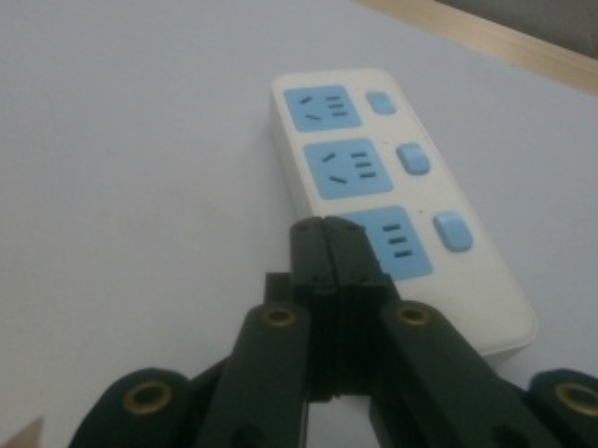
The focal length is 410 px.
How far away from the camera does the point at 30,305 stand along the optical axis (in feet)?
0.545

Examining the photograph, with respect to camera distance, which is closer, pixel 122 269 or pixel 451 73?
pixel 122 269

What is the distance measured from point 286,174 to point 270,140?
0.035 metres

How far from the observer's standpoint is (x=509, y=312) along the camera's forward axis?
0.151m

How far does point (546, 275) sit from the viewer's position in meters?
0.203

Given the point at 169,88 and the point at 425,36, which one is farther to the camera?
the point at 425,36

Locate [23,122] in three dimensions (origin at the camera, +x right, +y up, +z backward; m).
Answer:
(-0.157, 0.058, -0.225)

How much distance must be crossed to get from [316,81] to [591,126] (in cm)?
19.3

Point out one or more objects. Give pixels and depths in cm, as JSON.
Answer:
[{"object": "power strip", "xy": [378, 168], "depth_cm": 18.7}]

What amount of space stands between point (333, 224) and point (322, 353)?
4.7 centimetres

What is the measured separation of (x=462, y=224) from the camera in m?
0.170

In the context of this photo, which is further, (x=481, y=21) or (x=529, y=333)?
(x=481, y=21)

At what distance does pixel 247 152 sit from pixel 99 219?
85 mm

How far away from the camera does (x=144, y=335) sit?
0.164 metres

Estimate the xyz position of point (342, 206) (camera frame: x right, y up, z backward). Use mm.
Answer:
(18, 8, -173)

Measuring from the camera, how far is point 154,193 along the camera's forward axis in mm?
206

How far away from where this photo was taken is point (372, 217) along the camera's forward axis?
0.171 meters

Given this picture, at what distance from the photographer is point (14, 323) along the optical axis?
0.161 meters
